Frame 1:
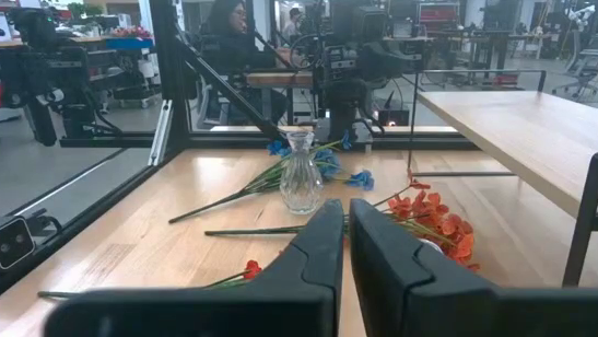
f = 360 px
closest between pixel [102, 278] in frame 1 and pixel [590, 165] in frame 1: pixel [590, 165] in frame 1
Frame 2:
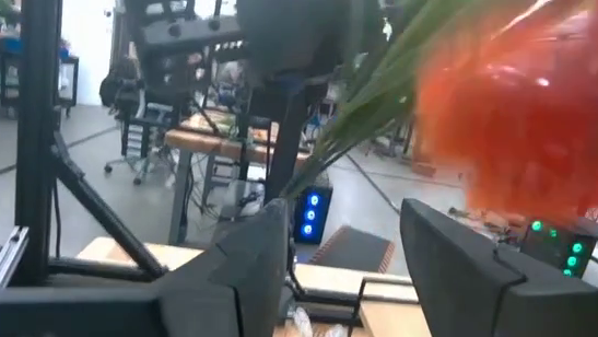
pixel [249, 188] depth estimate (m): 2.98
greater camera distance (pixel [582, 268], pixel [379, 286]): pixel [582, 268]
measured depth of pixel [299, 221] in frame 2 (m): 2.66
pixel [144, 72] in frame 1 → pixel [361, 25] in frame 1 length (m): 4.21
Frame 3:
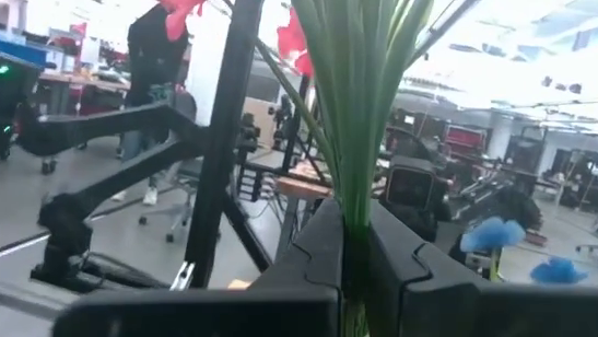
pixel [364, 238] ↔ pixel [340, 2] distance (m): 0.06
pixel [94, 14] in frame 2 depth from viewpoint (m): 4.19
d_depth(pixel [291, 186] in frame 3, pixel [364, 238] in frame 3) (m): 1.68
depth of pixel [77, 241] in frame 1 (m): 0.46
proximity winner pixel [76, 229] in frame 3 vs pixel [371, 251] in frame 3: pixel [371, 251] in frame 3
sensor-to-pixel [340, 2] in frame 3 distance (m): 0.08
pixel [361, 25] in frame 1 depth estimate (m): 0.58
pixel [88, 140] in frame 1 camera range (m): 0.81
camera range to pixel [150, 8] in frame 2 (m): 0.19
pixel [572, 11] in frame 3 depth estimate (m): 3.38
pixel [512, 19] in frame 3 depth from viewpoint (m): 3.53
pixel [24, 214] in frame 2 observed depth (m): 0.54
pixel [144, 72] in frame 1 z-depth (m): 4.21
